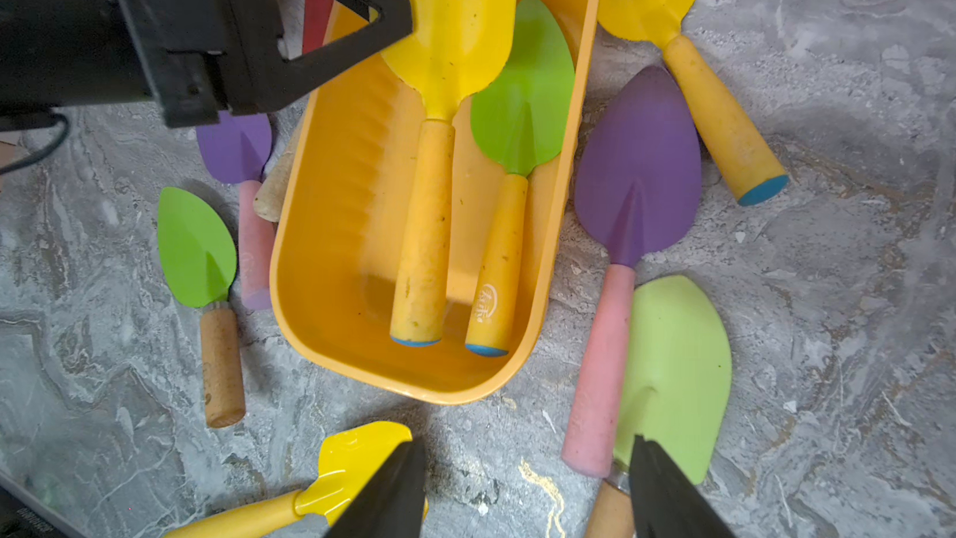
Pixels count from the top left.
Q1. Hey, can you tell me whether the yellow handle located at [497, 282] is to the left of the gripper? (Y/N)
A1. Y

Q2. From the gripper's fingertips, which is farther away: the yellow shovel located at [355, 451] or the purple shovel located at [639, 175]?
A2. the yellow shovel

Q3. In image coordinates, must the yellow handle move up or down to reach the yellow shovel located at [355, 451]?
A3. down

Q4. Would the fingertips undershoot the yellow handle if the gripper advanced 20 centimeters? (Y/N)
A4. N

